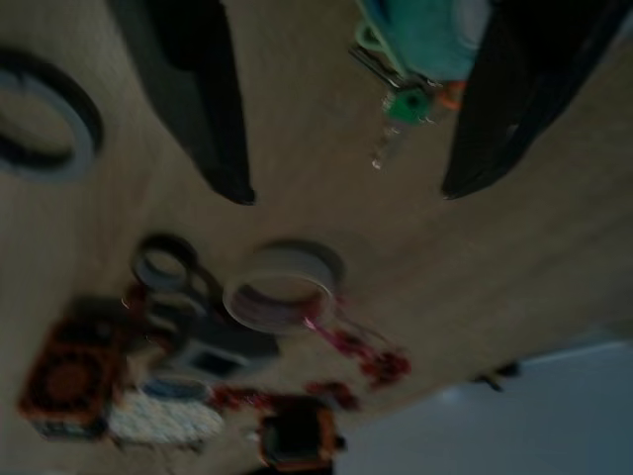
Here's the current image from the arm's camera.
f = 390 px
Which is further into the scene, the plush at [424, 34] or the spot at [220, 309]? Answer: The spot at [220, 309]
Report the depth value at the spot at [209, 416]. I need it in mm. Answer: Approx. 532 mm
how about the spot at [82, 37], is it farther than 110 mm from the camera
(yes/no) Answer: Yes
